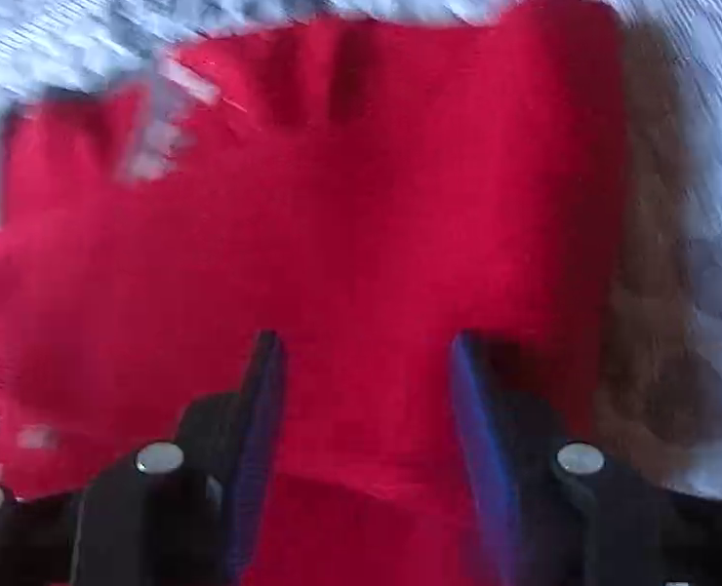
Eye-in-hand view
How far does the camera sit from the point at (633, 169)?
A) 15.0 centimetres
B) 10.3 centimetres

A) 15.0 centimetres

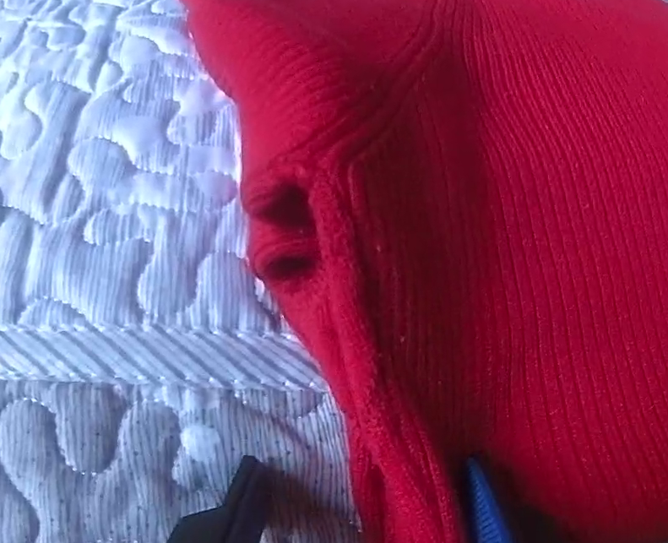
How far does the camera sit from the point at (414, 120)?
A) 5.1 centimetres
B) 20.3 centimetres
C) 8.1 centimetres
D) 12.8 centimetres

D) 12.8 centimetres

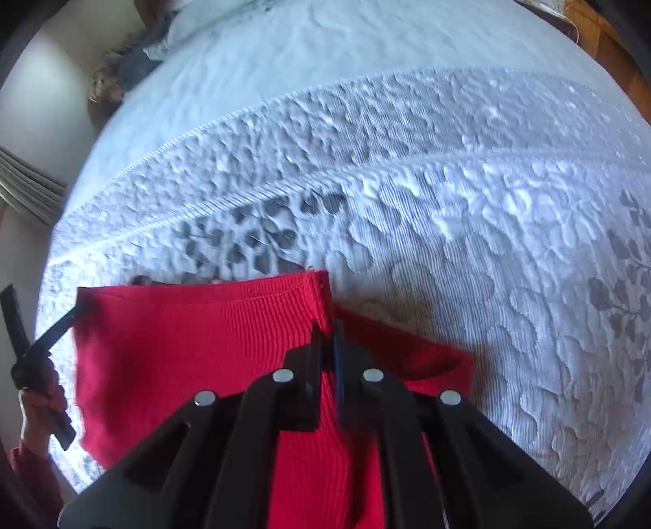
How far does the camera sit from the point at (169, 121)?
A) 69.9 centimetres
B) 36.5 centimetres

B) 36.5 centimetres

